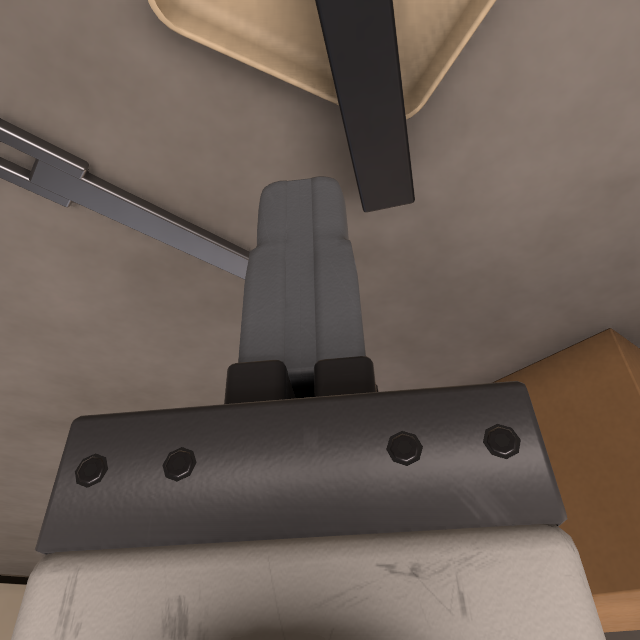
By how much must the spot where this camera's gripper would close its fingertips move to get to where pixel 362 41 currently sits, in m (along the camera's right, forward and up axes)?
(0.021, 0.063, 0.079)

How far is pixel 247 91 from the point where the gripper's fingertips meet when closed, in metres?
0.15

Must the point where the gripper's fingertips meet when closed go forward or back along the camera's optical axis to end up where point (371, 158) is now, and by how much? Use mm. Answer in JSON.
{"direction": "forward", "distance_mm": 107}

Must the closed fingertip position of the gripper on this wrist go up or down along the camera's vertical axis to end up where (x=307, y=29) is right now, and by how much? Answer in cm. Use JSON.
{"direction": "up", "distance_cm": 10.3}

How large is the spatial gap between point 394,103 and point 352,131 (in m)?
0.02

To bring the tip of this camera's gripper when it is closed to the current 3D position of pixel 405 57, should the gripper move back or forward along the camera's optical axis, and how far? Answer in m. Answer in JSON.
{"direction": "forward", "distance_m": 0.107}

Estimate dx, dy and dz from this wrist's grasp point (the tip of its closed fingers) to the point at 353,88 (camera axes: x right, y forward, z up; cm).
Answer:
(1.8, 7.9, 6.7)

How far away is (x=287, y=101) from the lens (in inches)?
9.98

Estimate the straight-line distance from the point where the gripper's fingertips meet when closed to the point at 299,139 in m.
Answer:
0.16

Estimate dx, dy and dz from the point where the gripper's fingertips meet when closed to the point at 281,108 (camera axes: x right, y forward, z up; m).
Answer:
(-0.016, 0.130, 0.081)

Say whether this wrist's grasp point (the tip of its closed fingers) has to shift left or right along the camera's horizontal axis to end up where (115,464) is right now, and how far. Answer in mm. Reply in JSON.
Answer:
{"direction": "left", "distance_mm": 25}

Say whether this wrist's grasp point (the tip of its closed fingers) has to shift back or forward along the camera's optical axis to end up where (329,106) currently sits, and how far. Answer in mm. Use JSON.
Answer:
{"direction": "forward", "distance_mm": 129}

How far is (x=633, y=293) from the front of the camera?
15.46 inches

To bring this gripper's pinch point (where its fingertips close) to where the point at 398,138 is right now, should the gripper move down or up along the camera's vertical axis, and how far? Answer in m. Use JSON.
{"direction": "up", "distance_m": 0.054}

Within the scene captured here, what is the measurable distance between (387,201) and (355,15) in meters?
0.09

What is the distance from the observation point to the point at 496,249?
13.67 inches

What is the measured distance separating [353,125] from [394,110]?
0.062 feet

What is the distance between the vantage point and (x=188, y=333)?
0.42 metres

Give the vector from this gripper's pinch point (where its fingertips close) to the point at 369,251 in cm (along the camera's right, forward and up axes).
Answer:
(3.9, 21.9, 1.8)

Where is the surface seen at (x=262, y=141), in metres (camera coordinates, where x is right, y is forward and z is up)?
(-0.032, 0.272, 0.100)
